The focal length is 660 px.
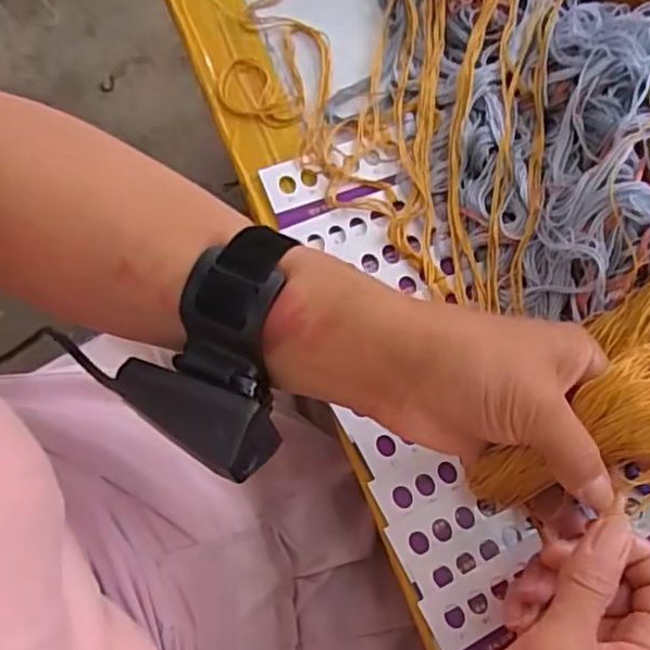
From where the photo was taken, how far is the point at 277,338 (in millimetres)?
279

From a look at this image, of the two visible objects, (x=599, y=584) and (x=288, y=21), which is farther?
(x=288, y=21)

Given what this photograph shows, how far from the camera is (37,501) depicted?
24.0 centimetres

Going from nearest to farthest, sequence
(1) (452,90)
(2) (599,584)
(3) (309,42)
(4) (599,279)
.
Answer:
(2) (599,584) < (4) (599,279) < (1) (452,90) < (3) (309,42)

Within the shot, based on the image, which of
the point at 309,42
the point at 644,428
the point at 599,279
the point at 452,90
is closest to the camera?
the point at 644,428

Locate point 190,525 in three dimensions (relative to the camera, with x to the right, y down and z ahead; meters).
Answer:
(-0.067, 0.105, 0.347)

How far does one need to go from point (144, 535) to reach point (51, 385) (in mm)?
135

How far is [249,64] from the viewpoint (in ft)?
1.509

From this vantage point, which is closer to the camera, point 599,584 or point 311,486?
point 599,584

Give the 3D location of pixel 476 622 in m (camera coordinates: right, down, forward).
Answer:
(0.074, 0.147, 0.300)

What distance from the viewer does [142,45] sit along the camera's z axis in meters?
1.408

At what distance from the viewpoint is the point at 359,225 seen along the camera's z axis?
0.402 metres

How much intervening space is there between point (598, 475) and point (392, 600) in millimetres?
196

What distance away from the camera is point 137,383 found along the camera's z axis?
11.88 inches

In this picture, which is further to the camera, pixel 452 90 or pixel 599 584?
pixel 452 90

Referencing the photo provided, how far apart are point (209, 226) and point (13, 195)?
0.077 meters

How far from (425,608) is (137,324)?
7.39 inches

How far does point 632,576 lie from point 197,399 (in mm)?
201

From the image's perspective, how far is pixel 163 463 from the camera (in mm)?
376

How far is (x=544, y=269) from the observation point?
0.351 m

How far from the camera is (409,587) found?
0.313 metres

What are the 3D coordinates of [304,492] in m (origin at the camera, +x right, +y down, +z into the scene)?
(-0.011, 0.111, 0.426)

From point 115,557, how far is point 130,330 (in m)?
0.105
